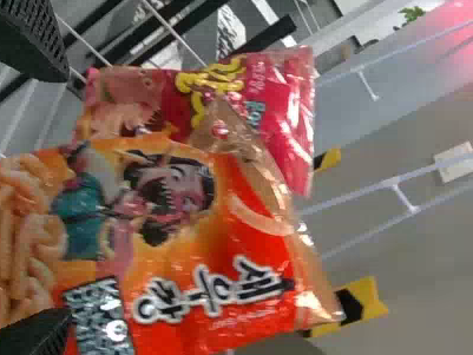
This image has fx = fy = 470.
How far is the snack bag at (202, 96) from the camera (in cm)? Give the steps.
Physical span ≈ 19.2 cm
Edges: (90, 69), (313, 123)
Span in pixels = √((313 − 90)² + (123 − 69)²) = 229 px
Distance from the camera = focal length × physical span / span in pixels = 470 × 19.2 / 229 = 39.4 cm
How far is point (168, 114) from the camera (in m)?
0.378
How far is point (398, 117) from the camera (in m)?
1.838
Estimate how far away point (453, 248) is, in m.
1.363
